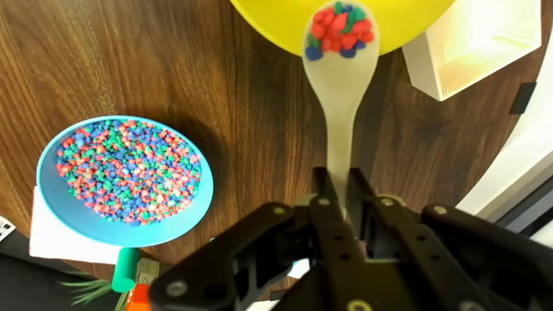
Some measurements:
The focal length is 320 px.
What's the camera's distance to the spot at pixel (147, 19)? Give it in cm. 32.5 cm
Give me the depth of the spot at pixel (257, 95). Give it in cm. 39.3 cm
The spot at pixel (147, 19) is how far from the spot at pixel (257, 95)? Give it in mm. 143 mm
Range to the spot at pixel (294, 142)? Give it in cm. 44.1 cm
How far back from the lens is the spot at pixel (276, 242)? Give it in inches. 4.5 in
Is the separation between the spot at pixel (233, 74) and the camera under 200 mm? no
